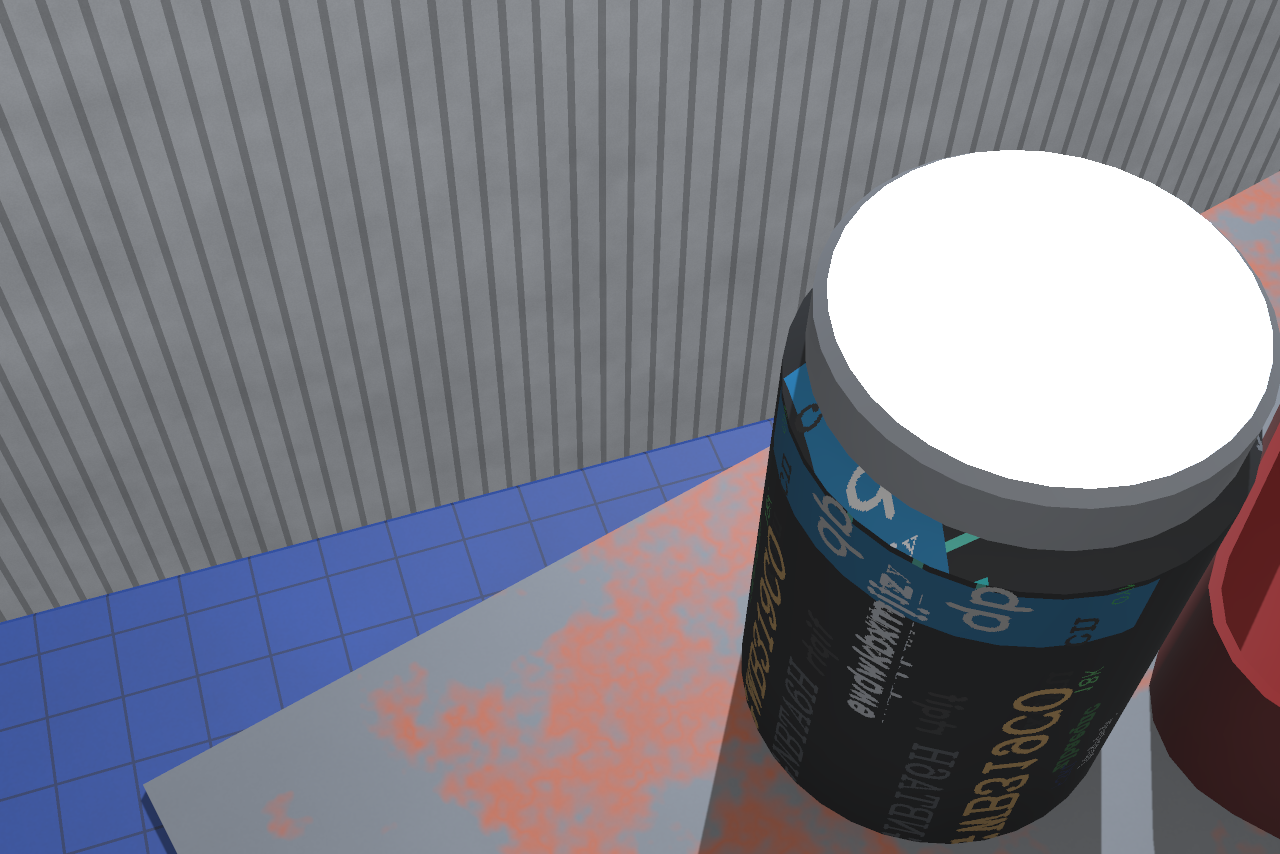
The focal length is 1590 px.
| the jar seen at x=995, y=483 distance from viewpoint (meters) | 0.220 |
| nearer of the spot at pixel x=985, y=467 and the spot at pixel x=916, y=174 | spot at pixel x=985, y=467 |
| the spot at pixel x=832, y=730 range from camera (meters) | 0.289 |
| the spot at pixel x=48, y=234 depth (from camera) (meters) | 0.731 |
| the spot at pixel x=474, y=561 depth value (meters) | 0.355 |
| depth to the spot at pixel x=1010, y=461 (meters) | 0.221 |
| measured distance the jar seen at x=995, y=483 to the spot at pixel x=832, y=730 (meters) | 0.085 |
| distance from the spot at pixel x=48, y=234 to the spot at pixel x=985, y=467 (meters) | 0.610 |
